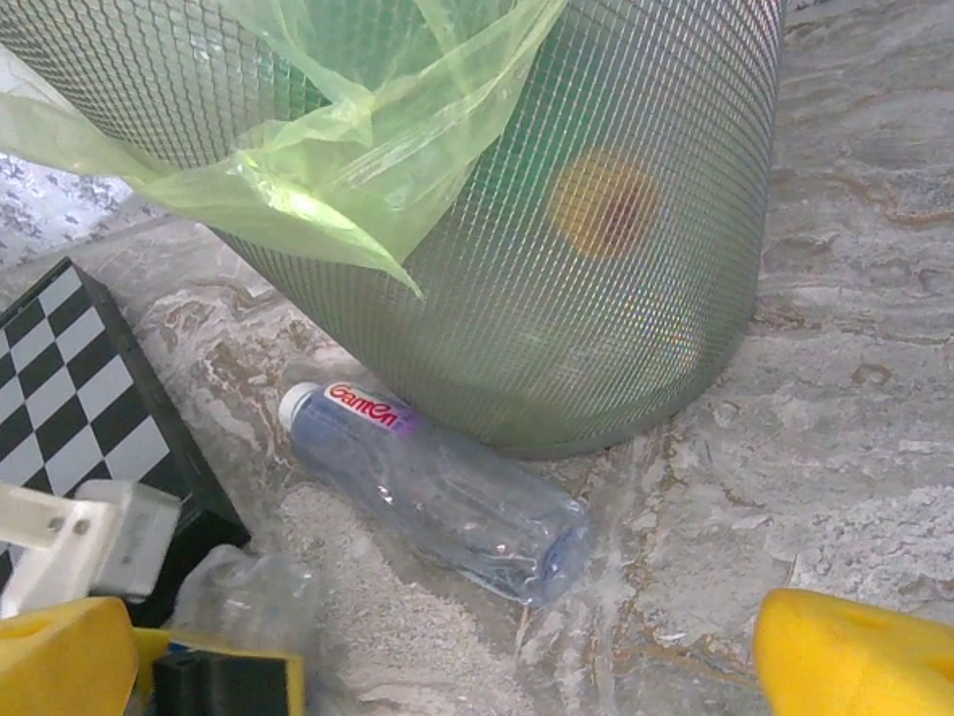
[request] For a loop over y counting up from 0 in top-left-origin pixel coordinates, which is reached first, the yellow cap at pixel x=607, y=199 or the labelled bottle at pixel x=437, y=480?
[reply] the yellow cap
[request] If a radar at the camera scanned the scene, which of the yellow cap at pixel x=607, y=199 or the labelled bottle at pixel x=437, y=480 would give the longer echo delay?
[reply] the labelled bottle
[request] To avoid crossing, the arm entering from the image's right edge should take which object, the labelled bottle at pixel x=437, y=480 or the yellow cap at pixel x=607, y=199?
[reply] the yellow cap
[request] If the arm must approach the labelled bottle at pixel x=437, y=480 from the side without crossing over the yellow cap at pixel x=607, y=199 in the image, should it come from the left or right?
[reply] left
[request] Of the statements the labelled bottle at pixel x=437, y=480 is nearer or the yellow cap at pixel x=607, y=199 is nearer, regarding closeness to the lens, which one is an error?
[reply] the labelled bottle is nearer
